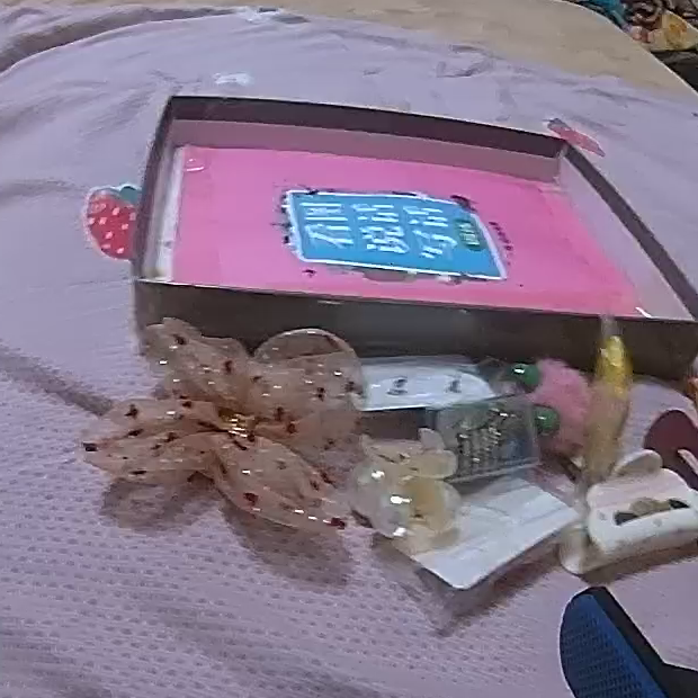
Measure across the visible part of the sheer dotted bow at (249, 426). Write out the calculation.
Real size ≈ 9.6 cm
Edge pixels: (105, 415), (362, 436)
Size in pixels = sqrt((362 - 105)^2 + (436 - 415)^2) = 258 px
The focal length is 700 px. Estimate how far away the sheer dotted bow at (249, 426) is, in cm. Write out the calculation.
Depth = focal length * real size / size in pixels = 700 * 9.6 / 258 = 26.0 cm
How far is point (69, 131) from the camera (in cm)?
44.1
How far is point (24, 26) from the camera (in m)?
0.595
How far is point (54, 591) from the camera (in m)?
0.229
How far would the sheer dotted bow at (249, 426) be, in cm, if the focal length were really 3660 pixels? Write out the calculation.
Depth = focal length * real size / size in pixels = 3660 * 9.6 / 258 = 136.2 cm
